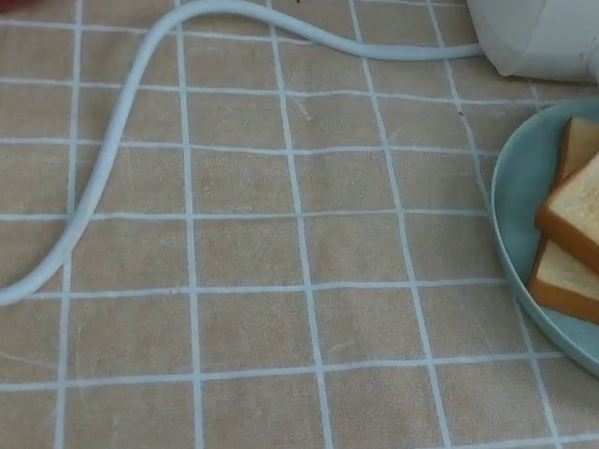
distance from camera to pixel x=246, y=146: 16.4 in
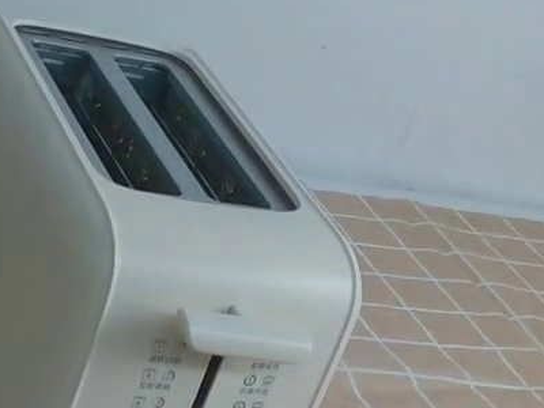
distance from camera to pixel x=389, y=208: 39.5 in
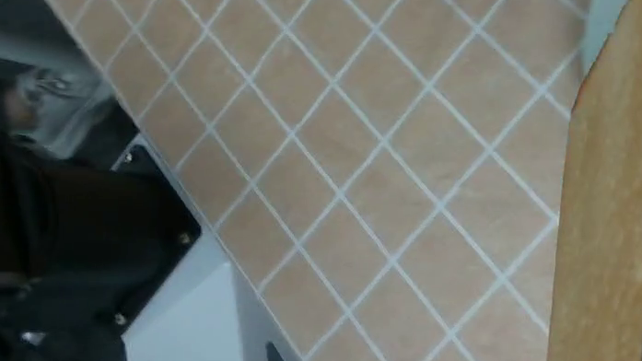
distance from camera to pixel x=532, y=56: 16.2 in
